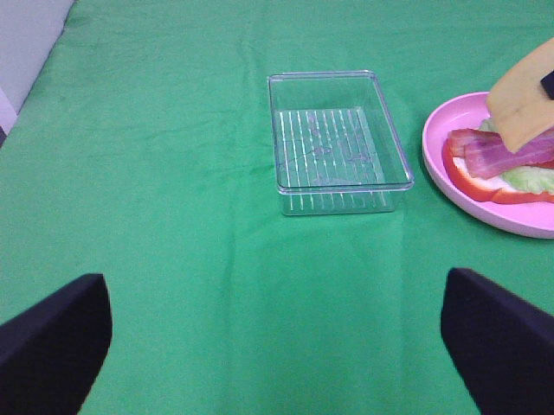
Question: how far sideways is the plate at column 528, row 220 from the tool tip
Answer: 26.0 cm to the right

Question: Distance the end effector must still advance to come level with the plate?
Answer: About 29.1 cm

